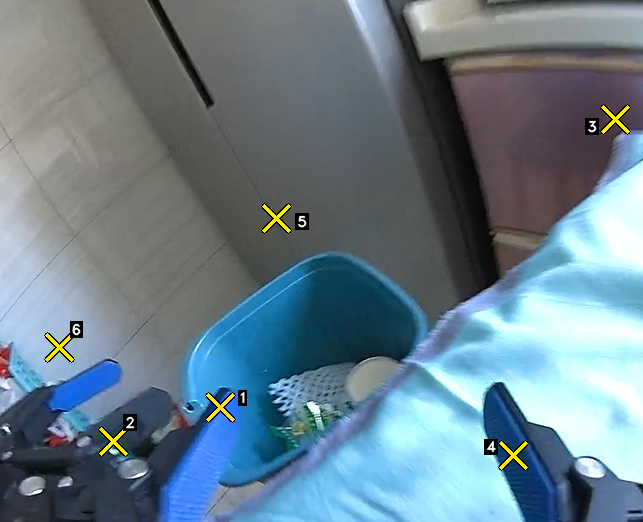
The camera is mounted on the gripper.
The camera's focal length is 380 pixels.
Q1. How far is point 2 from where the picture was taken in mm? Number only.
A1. 136

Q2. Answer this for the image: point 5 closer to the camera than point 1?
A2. No

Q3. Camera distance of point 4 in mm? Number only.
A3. 78

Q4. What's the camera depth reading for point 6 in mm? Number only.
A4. 1044

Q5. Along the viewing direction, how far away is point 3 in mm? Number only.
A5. 359

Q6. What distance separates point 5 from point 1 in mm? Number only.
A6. 938

